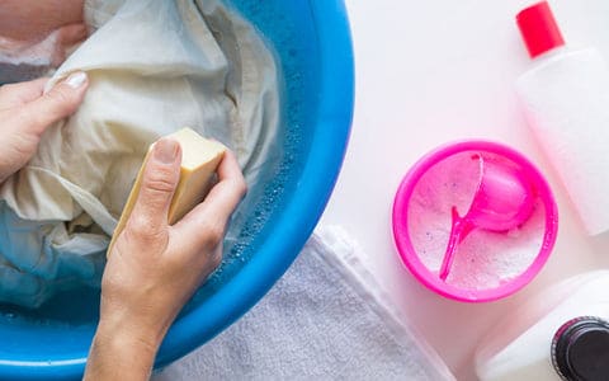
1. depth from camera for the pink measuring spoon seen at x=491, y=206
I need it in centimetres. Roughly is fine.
Somewhere near 91 cm.
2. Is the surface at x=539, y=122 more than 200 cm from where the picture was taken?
no
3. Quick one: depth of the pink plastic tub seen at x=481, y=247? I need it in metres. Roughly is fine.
About 0.92 m from the camera.
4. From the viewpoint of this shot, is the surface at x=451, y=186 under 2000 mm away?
yes
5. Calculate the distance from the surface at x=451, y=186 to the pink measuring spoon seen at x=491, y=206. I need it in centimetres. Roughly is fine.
The distance is about 3 cm.
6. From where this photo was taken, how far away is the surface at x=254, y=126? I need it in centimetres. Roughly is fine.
90 cm.
